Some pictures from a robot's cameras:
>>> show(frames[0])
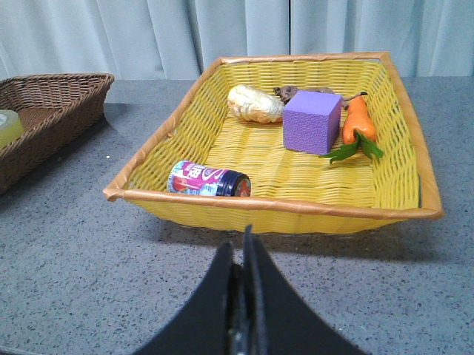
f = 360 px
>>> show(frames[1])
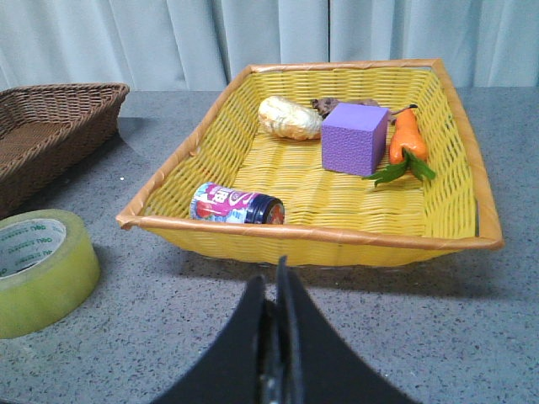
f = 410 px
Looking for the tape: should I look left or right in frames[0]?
Left
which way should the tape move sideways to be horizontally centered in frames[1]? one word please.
Right
